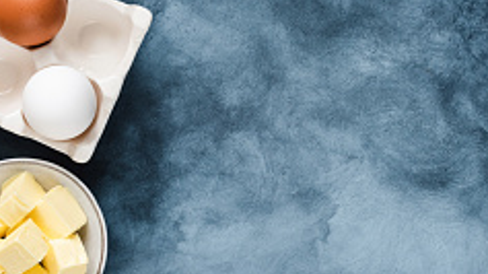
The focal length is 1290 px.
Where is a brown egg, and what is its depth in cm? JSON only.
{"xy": [27, 7], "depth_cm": 73.6}
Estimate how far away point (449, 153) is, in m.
0.822
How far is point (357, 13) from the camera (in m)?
0.820
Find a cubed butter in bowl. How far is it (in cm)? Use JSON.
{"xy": [23, 242], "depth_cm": 74.8}
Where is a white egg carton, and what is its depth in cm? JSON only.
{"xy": [3, 60], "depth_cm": 76.9}
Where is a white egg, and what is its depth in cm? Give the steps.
Pixel: (58, 104)
Endpoints: (23, 93), (95, 112)
Span in the image = √((95 − 23)² + (112 − 93)²) = 74 px
Physical span ≈ 4.3 cm
Depth = focal length × physical span ÷ span in the image = 1290 × 4.3 ÷ 74 = 75.0 cm
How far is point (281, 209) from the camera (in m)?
0.821
